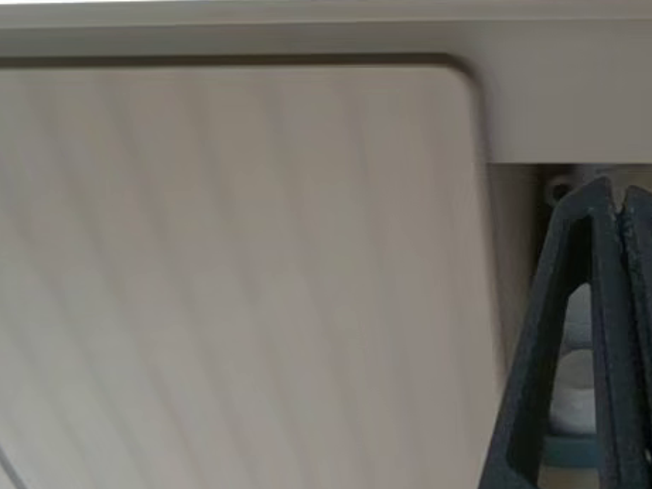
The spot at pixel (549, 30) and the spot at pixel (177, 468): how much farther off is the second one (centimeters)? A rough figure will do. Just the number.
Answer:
29
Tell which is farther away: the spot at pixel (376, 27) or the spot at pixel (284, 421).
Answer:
spot at pixel (284, 421)
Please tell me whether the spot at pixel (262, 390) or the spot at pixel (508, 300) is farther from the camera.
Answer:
spot at pixel (262, 390)
